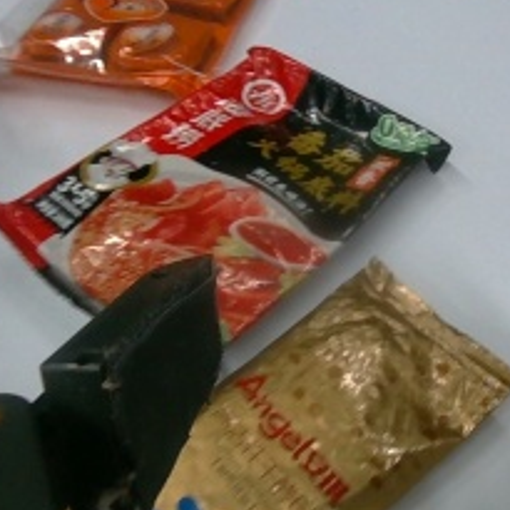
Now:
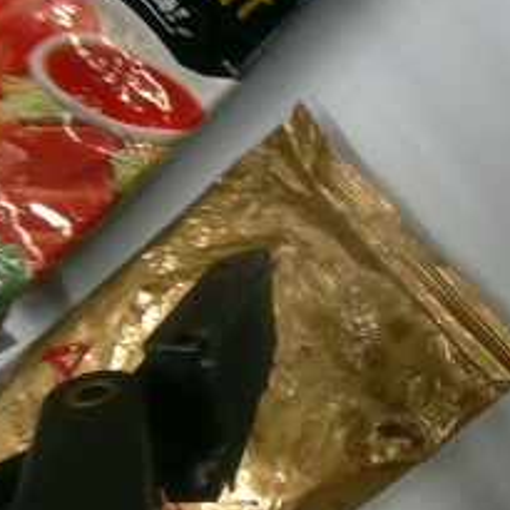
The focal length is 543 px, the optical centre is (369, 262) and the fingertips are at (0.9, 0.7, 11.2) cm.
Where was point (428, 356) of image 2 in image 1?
[460, 381]
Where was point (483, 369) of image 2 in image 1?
[492, 386]
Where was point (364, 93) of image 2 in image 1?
[404, 255]
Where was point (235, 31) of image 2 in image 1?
[339, 219]
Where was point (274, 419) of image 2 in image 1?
[379, 413]
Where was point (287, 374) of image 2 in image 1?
[384, 390]
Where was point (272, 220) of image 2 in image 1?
[366, 312]
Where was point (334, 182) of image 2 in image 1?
[396, 296]
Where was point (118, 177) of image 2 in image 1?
[281, 288]
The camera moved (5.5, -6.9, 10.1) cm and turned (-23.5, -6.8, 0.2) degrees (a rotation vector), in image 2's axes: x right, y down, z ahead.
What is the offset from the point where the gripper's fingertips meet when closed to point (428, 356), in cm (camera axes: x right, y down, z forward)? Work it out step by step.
In image 1: (460, 381)
Lens distortion: small
Without the rotation = (460, 381) rotated by (23.5, 6.8, -0.2) degrees = (528, 155)
Shift in y = 155 - 356 = -201 px
Pixels from centre = 155 - 262 = -107 px
Depth = (focal length * move down - pixels from centre * move ahead) / shift = (543 * (-6.9) - (-107) * 10.1) / (-201) = (-3746.7 - (-1080.7)) / (-201) = -2666 / (-201) = 13.3 cm
Right of the camera = (x - centre x) * depth / focal length = (428 - 369) * 13.3 / 543 = 1.4 cm
Down from the camera = (y - centre y) * depth / focal length = (356 - 262) * 13.3 / 543 = 2.3 cm
From the fingertips = (right, down, depth) - fingertips = (1.4, 2.3, 13.3) - (0.9, 0.7, 11.2) = (0.5, 1.6, 2.1) cm
Would the fingertips close on that exact spot? no
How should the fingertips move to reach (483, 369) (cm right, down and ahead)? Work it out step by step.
In image 1: (492, 386)
Lens distortion: small
Without the rotation = (492, 386) rotated by (23.5, 6.8, -0.2) degrees = (562, 160)
Shift in y = 160 - 369 = -209 px
Pixels from centre = 160 - 262 = -102 px
Depth = (focal length * move down - pixels from centre * move ahead) / shift = (543 * (-6.9) - (-102) * 10.1) / (-209) = (-3746.7 - (-1030.2)) / (-209) = -2716.5 / (-209) = 13.0 cm
Right of the camera = (x - centre x) * depth / focal length = (483 - 369) * 13.0 / 543 = 2.7 cm
Down from the camera = (y - centre y) * depth / focal length = (369 - 262) * 13.0 / 543 = 2.6 cm
From the fingertips = (right, down, depth) - fingertips = (2.7, 2.6, 13.0) - (0.9, 0.7, 11.2) = (1.8, 1.9, 1.8) cm
Would the fingertips close on that exact spot? no
